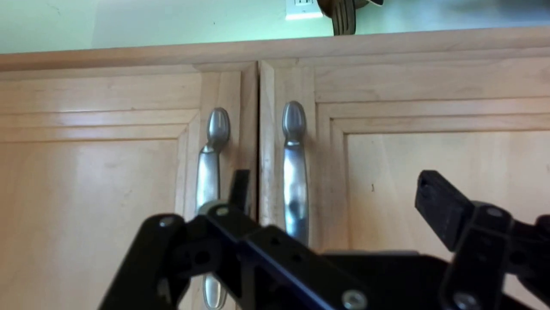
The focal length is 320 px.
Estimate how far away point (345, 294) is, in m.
0.070
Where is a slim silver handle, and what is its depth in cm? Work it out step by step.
Pixel: (294, 172)
Opposite edges: (283, 173), (306, 173)
Apparent size = 306 - 283 = 23 px
True size ≈ 1.3 cm
Depth = focal length · true size / apparent size = 320 · 1.3 / 23 = 18.1 cm
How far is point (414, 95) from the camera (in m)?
0.207
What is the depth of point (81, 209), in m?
0.223
